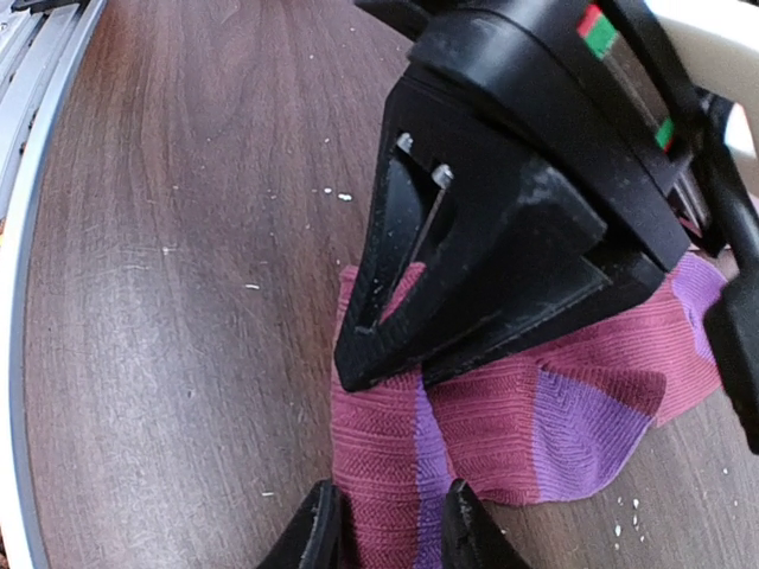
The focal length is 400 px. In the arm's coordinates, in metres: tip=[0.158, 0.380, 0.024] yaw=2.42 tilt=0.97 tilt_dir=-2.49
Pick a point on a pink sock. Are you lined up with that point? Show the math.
Pink sock: pixel (534, 427)
Spot straight below the gripper: (391, 497)
Error right in the picture ≈ 0.049 m
Error up in the picture ≈ 0.020 m
Picture right, in the arm's axes = (cos(yaw), sin(yaw)) = (cos(2.42), sin(2.42)) = (-0.751, 0.661)
Picture up, in the arm's axes = (-sin(yaw), cos(yaw)) = (-0.661, -0.751)
Move = error right * picture right + error up * picture up = 0.049 * (-0.751, 0.661) + 0.020 * (-0.661, -0.751) = (-0.050, 0.017) m
New position = tip + move = (0.158, 0.380) + (-0.050, 0.017) = (0.108, 0.397) m
Length of the move = sqrt((-0.050)^2 + 0.017^2) = 0.053 m
Lined up (within 0.02 m)? 0.053 >= 0.02, so no
